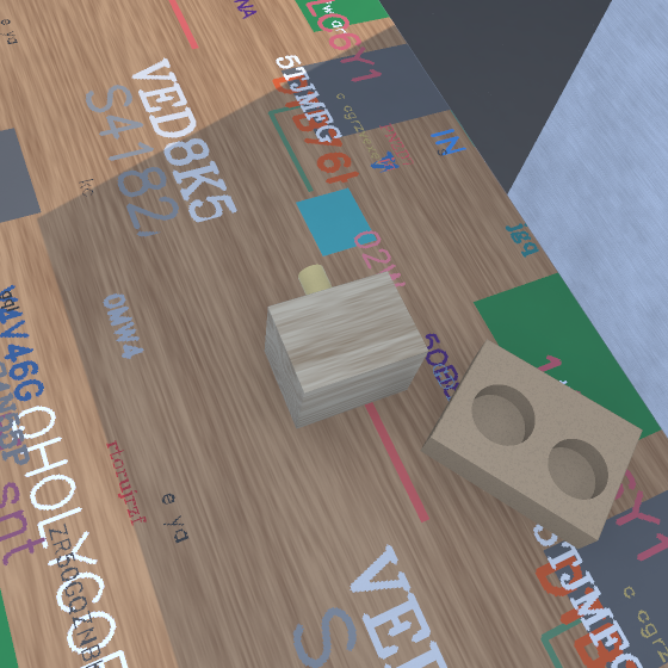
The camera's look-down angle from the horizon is 62°.
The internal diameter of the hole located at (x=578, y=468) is 3.0 cm.
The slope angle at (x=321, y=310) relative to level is 0°.
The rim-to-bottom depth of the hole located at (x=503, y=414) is 1.3 cm.
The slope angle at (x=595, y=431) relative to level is 0°.
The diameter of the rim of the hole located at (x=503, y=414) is 3.2 cm.
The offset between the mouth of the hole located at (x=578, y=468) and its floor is 1.3 cm.
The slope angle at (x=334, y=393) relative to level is 90°.
